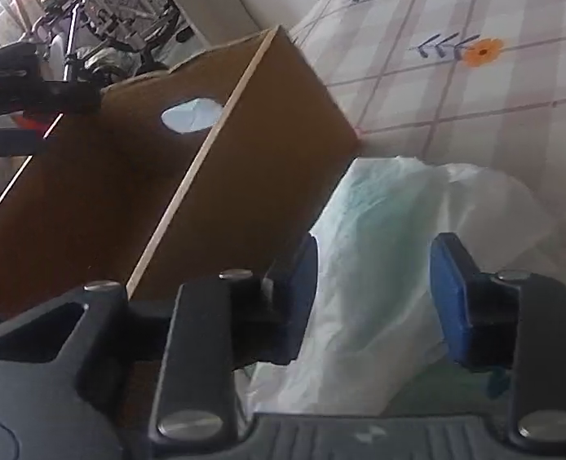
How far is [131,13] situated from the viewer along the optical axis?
77.39 inches

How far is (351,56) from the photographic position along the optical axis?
62.1cm

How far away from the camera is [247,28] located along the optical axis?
1.854 m

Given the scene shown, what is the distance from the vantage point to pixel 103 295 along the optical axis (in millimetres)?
91

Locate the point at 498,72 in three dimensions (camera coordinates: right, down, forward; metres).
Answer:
(0.177, -0.127, 0.467)

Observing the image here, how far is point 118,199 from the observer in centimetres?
60.6

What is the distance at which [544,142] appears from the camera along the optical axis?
39.4 centimetres

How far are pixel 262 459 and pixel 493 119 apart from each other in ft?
1.400

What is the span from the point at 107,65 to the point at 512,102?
198.7cm

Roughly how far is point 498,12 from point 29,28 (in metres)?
2.332

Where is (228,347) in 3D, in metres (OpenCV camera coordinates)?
(-0.007, 0.015, 0.079)

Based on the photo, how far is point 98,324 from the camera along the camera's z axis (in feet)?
0.274

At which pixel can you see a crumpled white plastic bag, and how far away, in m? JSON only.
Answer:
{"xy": [412, 227], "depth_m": 0.274}

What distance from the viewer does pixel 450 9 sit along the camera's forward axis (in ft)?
1.870

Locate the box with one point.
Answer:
(167, 179)

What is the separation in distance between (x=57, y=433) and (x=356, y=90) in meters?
0.547
